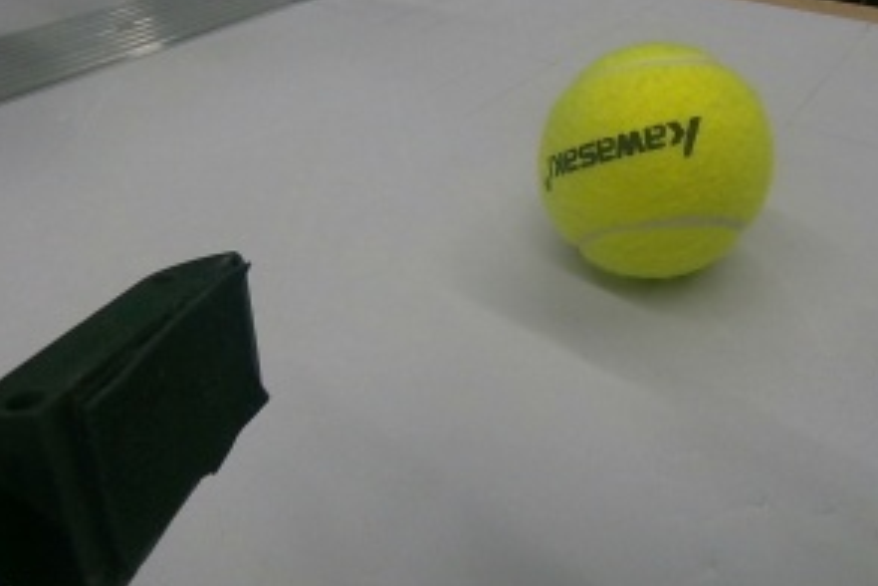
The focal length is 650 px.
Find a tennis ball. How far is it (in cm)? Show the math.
Pixel: (658, 147)
Edges: (571, 243), (736, 78)
Apparent span = √((736 − 571)² + (243 − 78)²) = 233 px
Physical span ≈ 6.0 cm
Depth = focal length × physical span / apparent span = 650 × 6.0 / 233 = 16.7 cm
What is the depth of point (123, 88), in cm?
31.8
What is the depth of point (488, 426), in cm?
15.7
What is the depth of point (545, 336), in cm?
18.1
